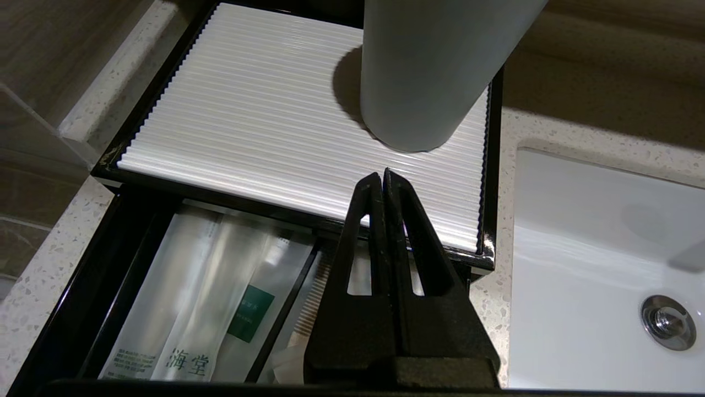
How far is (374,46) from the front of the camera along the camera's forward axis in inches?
6.53

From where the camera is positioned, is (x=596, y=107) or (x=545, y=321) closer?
(x=596, y=107)

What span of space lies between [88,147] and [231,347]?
0.550 ft

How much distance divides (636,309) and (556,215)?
0.144 m

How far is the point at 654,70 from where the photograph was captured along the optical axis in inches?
12.69

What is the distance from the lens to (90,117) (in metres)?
0.243

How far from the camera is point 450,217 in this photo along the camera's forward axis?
0.198 m

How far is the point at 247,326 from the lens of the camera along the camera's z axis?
20.4 centimetres

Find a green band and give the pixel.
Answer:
[250, 315]

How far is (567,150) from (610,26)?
112mm

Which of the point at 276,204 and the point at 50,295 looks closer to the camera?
the point at 276,204

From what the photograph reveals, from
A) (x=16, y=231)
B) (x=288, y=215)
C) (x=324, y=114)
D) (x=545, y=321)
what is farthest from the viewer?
(x=16, y=231)

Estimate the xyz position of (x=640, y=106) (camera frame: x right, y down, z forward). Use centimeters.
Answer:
(25.6, -8.6, 31.6)

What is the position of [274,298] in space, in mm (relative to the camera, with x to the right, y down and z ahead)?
(-46, 55, 210)

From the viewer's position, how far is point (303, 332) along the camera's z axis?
0.674 ft

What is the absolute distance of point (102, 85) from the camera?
25.4 centimetres

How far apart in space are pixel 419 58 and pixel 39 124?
0.237 metres

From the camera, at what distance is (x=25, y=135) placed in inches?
9.45
